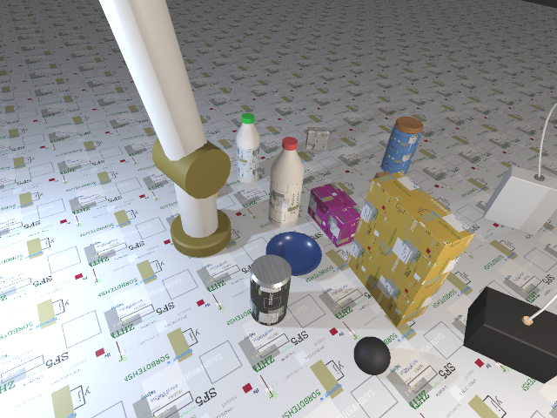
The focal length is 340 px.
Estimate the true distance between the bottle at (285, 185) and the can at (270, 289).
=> approx 24.5 cm
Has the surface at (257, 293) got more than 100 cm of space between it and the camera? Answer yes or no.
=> no
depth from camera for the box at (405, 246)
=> I'd estimate 52.4 cm.
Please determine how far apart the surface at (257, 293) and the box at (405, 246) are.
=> ~24.4 cm
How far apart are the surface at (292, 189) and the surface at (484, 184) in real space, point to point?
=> Roughly 60.1 cm.
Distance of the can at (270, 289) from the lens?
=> That's 51.1 cm.
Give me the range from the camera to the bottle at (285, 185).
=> 68.6 cm from the camera.
